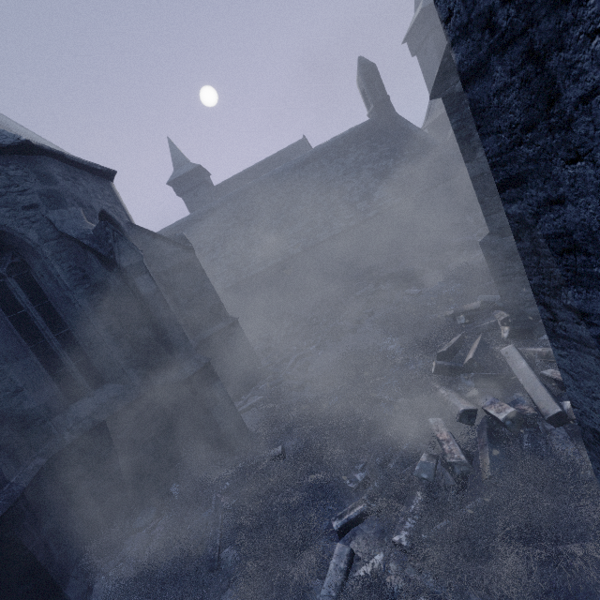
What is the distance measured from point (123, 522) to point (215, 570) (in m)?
2.44

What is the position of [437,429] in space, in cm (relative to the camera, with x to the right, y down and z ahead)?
(198, 187, 433)

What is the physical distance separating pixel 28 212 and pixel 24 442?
4.09 m

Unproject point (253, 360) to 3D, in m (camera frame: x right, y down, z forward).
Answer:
(-1.51, 1.96, 9.73)

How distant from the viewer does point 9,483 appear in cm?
439

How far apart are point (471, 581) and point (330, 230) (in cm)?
1708

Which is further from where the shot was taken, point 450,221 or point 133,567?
point 450,221

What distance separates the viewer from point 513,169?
1.60 metres

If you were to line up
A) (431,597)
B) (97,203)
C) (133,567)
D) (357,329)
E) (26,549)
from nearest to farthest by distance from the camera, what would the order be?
(431,597)
(26,549)
(133,567)
(97,203)
(357,329)

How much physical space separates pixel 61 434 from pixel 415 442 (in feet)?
20.1

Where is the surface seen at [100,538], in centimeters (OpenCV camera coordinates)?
(-336, 403, 507)

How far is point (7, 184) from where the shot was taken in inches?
213

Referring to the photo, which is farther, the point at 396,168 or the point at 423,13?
the point at 423,13

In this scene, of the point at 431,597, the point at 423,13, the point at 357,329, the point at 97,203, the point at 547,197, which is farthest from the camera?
the point at 423,13

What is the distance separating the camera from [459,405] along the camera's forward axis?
4320mm

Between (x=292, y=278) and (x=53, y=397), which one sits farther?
(x=292, y=278)

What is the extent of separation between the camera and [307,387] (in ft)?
26.6

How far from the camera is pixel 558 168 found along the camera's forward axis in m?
1.35

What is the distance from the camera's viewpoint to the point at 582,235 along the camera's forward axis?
1.39 m

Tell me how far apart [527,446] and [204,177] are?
36603mm

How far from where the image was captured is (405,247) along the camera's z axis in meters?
17.7

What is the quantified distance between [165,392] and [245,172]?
111 ft

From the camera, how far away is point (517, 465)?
3.39m
